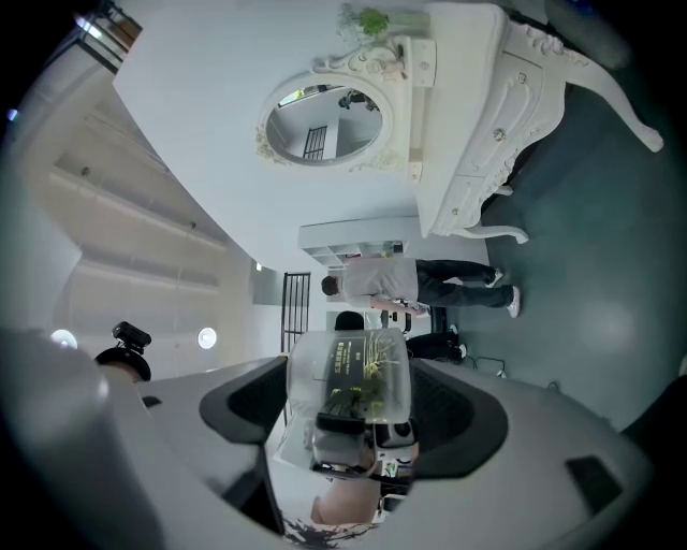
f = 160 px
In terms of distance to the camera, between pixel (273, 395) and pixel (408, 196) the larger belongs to pixel (408, 196).
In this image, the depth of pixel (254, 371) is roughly 8cm.
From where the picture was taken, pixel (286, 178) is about 103cm away.
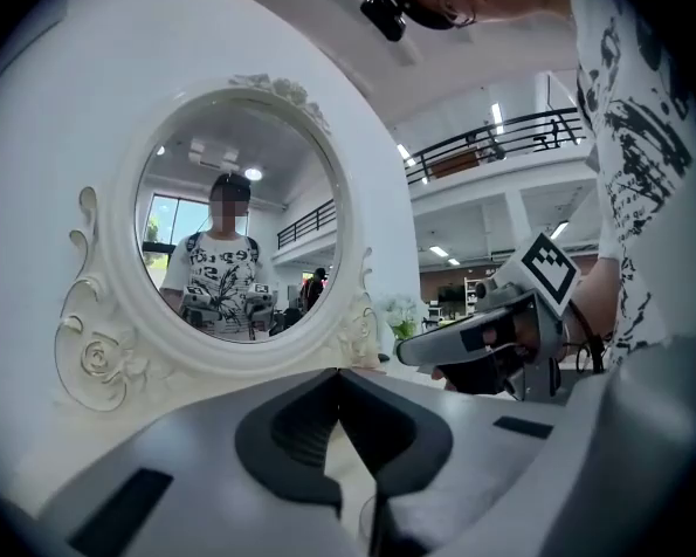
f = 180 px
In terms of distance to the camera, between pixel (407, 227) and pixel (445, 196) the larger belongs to pixel (445, 196).
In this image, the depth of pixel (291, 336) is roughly 32cm.
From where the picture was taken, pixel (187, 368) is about 18cm away.
